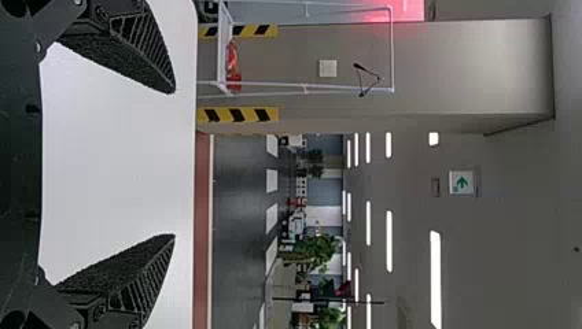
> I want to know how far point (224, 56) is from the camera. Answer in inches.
Roughly 75.6 inches.
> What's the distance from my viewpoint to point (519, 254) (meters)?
Estimated at 2.338 meters.
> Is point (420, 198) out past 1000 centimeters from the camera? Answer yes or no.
no
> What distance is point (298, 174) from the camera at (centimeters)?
Maybe 966.5 centimeters.
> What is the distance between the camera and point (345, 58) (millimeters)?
Close to 2129 millimeters.
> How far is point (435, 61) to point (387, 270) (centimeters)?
Around 546.8 centimeters, point to point.
